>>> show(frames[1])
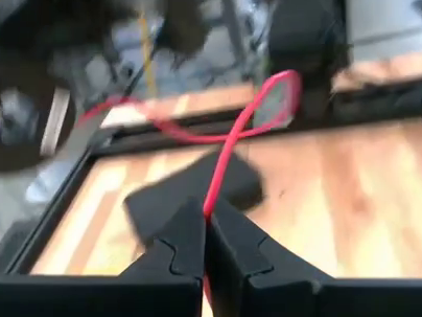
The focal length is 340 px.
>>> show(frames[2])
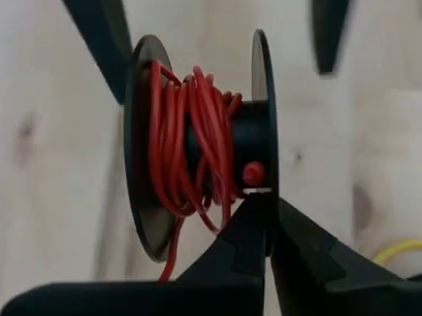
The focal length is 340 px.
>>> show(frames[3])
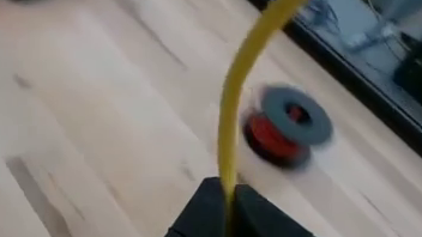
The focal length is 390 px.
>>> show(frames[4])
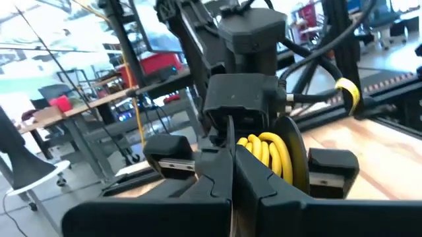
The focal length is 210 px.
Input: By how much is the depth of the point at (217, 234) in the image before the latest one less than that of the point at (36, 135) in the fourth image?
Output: 2.94 m
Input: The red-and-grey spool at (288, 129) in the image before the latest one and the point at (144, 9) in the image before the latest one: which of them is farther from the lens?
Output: the point at (144, 9) in the image before the latest one
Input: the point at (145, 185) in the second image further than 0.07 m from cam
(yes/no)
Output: yes
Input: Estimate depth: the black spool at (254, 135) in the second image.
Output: 0.09 m
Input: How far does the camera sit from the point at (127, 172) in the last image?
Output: 0.73 m
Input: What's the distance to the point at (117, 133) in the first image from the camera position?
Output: 0.59 m
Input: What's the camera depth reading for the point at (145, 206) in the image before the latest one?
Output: 0.24 m
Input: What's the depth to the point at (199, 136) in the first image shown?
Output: 0.52 m
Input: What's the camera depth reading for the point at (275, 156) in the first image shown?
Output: 0.46 m
